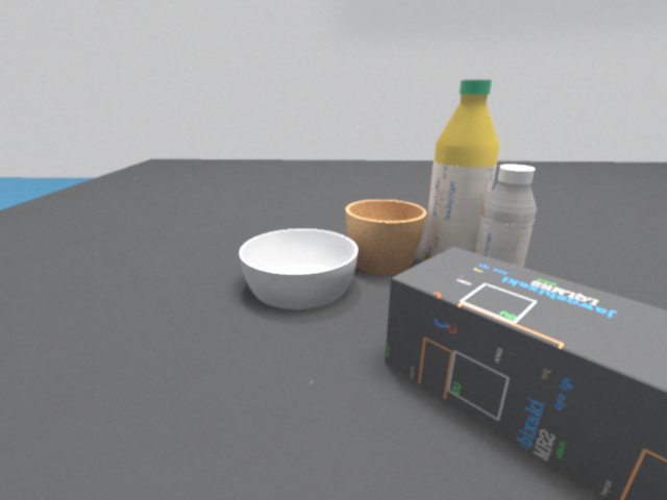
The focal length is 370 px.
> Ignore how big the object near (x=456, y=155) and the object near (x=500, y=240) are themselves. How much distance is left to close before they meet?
0.4 centimetres.
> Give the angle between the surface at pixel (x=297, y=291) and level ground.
79°.
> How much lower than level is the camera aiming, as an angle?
23°.
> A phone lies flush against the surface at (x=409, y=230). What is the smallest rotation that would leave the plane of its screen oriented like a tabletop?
86°.
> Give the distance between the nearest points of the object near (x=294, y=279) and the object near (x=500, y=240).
12.9 centimetres.
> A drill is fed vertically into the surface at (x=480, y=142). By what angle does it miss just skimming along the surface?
25°.
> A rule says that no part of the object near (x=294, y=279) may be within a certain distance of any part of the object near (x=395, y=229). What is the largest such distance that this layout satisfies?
0.8 centimetres.
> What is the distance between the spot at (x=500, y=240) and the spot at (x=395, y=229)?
10.3 centimetres.
